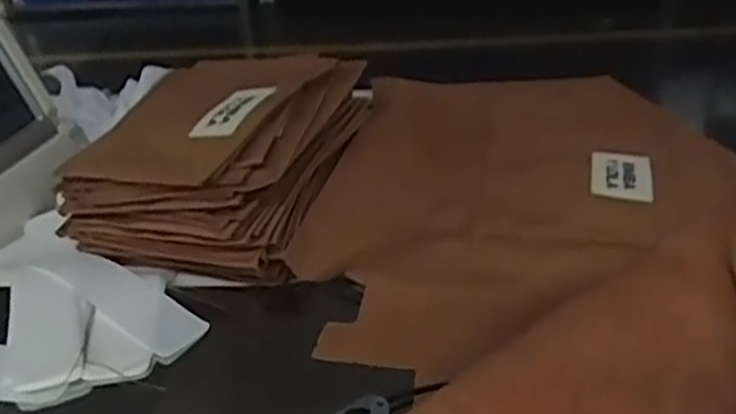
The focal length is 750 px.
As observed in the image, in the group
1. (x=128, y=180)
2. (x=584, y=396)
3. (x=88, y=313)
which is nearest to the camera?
(x=584, y=396)

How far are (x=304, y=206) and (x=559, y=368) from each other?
24.1 centimetres

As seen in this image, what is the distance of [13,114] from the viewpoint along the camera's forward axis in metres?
0.555

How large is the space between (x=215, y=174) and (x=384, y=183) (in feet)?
0.497

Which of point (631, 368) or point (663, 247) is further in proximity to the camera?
point (663, 247)

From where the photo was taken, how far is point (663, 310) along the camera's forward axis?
1.014ft

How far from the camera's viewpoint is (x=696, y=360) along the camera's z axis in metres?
0.296

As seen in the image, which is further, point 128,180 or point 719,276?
point 128,180

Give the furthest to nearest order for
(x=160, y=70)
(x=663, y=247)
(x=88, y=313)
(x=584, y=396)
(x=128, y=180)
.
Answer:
(x=160, y=70)
(x=128, y=180)
(x=88, y=313)
(x=663, y=247)
(x=584, y=396)

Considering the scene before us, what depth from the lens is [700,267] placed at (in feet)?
1.040

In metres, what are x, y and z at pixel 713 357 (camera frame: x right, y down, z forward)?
(0.137, 0.060, 0.296)

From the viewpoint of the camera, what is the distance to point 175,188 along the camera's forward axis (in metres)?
0.460

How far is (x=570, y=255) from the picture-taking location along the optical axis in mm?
486

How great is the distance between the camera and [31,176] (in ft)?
1.843

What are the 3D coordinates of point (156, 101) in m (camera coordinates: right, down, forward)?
(-0.160, -0.080, 0.563)

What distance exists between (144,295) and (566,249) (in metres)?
0.271

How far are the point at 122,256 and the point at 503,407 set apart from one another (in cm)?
30.1

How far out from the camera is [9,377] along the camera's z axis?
405mm

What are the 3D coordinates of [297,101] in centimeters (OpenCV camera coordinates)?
(-4.9, -7.4, 52.2)

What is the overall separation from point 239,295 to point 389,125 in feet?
0.661

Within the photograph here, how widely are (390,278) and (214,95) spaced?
20.7 centimetres

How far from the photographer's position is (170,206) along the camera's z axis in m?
0.471

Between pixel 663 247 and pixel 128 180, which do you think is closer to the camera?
pixel 663 247
